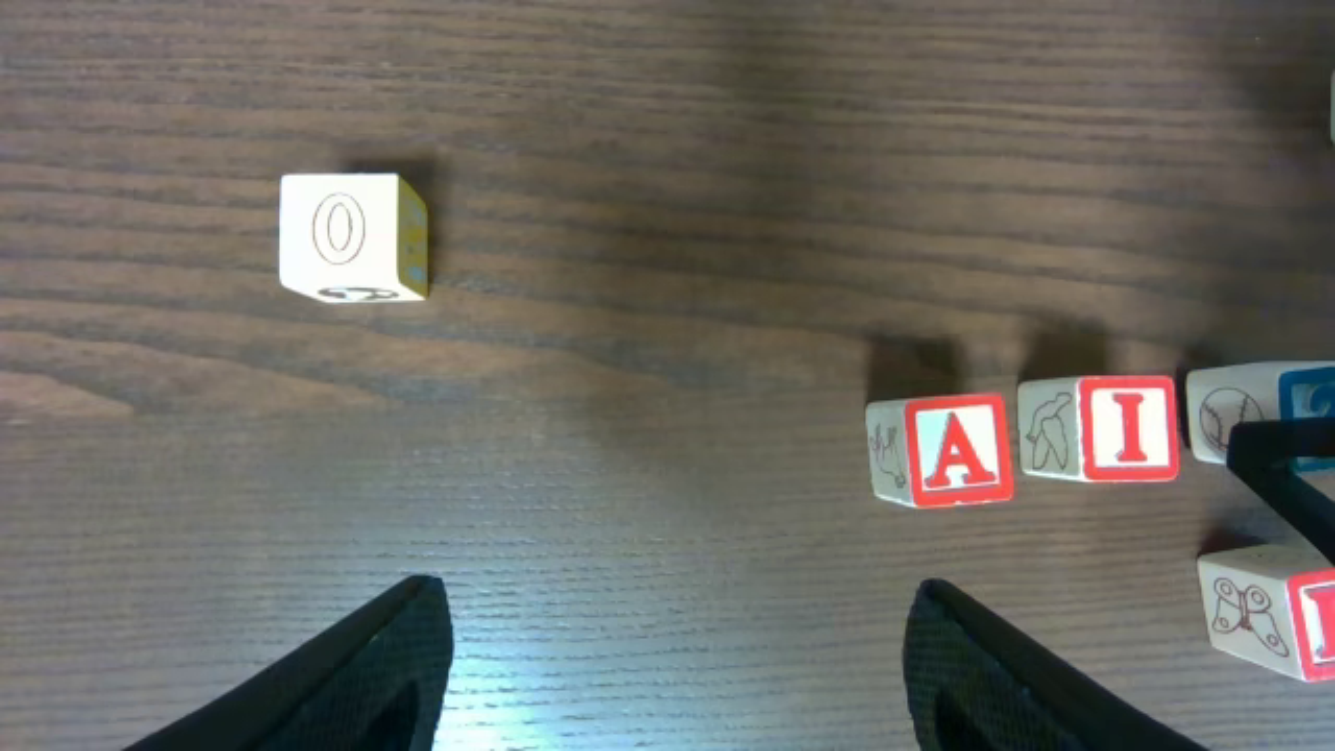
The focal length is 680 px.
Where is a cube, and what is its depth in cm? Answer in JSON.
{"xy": [1100, 418], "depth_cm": 19.0}
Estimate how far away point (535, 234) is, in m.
0.211
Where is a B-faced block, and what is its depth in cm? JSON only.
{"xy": [1248, 393], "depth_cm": 19.9}
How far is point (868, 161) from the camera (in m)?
0.222
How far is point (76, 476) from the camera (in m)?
0.196
